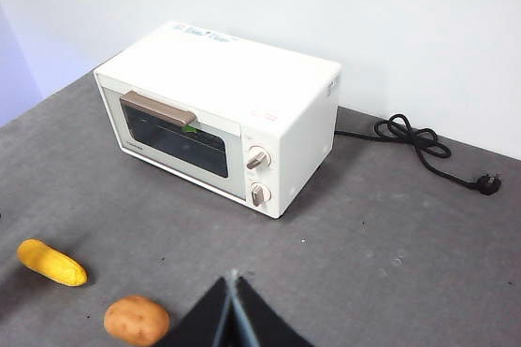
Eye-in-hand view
Q1. If I put my fingers on the right side of the potato at (135, 319), from the camera's view, are they between the potato at (135, 319) and the yellow vegetable at (39, 257)?
A1. no

Q2. If the camera were centred on the yellow vegetable at (39, 257) and should pan to centre the potato at (135, 319), which pan direction would be an error, right or left?
A2. left

